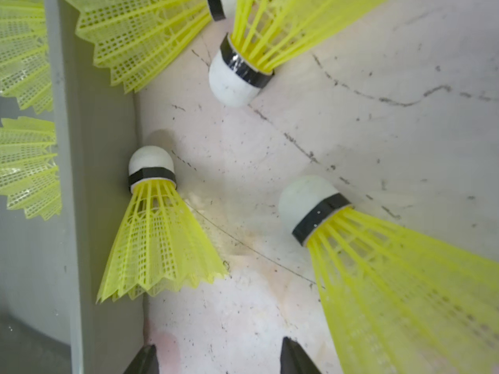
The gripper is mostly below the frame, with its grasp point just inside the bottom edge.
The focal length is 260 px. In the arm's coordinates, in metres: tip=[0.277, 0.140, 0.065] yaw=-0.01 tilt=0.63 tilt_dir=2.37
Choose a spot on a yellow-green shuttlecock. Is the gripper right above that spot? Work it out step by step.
Yellow-green shuttlecock: at (22, 168)
Going straight down, the gripper lands at: (265, 305)
Offset right in the image: about -0.130 m
Offset up in the image: about 0.070 m
Image right, in the arm's axes = (cos(yaw), sin(yaw)) = (cos(-0.01), sin(-0.01)) = (1.000, -0.010)
Image up, in the arm's axes = (-sin(yaw), cos(yaw)) = (0.010, 1.000)
Move = offset right * image right + offset up * image up = -0.130 * (1.000, -0.010) + 0.070 * (0.010, 1.000) = (-0.129, 0.071) m
Target = tip + move = (0.277, 0.140) + (-0.129, 0.071) = (0.148, 0.211) m
Distance to move = sqrt((-0.129)^2 + 0.071^2) = 0.147 m
Lined up (within 0.02 m)? 0.147 >= 0.02, so no
